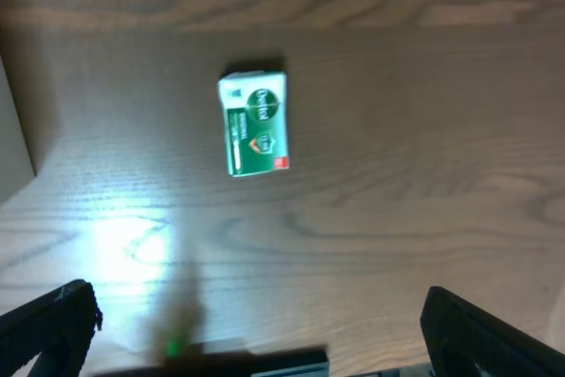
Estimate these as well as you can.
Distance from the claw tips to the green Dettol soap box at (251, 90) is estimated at 0.22 metres.
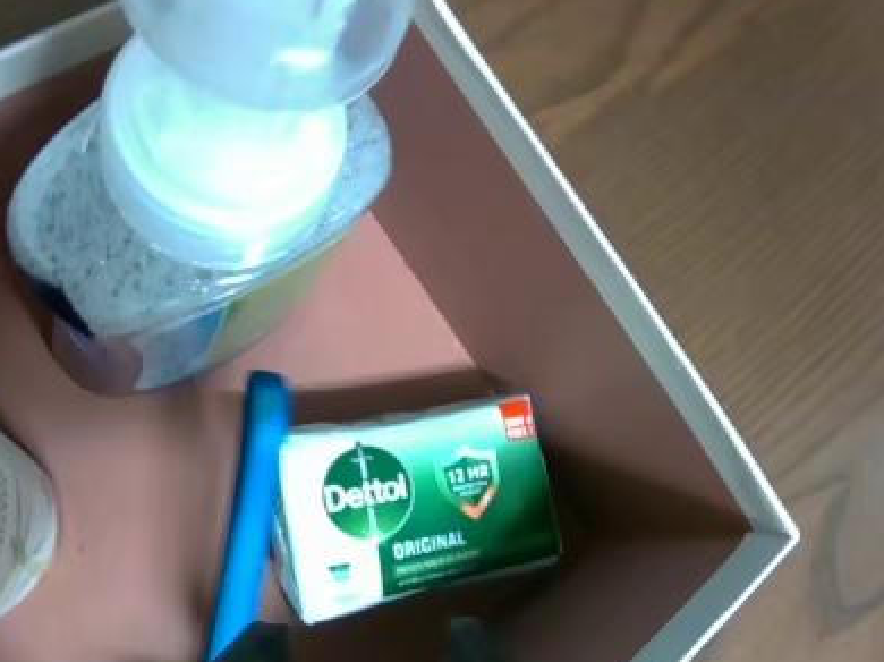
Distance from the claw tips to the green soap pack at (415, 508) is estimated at 0.13 metres.
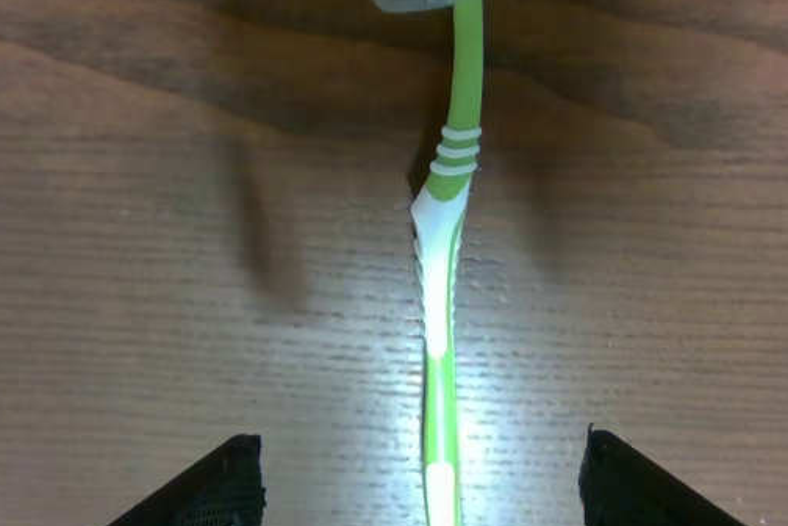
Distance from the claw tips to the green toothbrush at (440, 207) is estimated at 0.05 metres.
